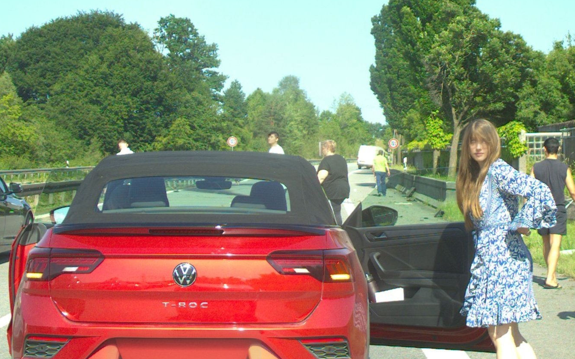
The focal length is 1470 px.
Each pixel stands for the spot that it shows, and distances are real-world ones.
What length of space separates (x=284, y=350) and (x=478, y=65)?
1923 inches

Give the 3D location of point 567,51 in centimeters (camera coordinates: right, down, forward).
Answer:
(991, -452, 5219)

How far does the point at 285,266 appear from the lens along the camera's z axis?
684 centimetres

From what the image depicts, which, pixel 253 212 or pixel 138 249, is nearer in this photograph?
pixel 138 249

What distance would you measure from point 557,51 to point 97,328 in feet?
161

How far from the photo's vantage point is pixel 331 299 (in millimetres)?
6860

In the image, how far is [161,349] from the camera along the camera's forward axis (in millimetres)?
6944

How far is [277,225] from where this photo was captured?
276 inches

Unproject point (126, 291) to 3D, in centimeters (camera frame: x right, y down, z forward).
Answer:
(-75, 52, 686)

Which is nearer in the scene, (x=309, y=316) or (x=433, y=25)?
(x=309, y=316)

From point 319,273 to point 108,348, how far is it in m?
1.03

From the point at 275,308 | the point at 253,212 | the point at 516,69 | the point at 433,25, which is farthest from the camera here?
the point at 433,25

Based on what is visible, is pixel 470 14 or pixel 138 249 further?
pixel 470 14

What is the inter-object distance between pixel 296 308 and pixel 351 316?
272 mm

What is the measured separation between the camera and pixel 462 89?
5422 cm

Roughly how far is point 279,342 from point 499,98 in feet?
161

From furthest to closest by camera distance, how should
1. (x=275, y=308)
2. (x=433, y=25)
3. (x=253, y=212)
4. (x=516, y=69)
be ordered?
(x=433, y=25)
(x=516, y=69)
(x=253, y=212)
(x=275, y=308)

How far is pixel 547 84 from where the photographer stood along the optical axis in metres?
53.5

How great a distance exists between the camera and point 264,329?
685 cm

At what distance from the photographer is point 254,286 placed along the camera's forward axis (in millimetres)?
6795

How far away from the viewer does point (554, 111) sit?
52140 mm

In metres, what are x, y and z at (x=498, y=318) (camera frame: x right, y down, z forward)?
(1.14, 0.75, 7.99)

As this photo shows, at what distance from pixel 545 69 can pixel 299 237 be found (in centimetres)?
4743
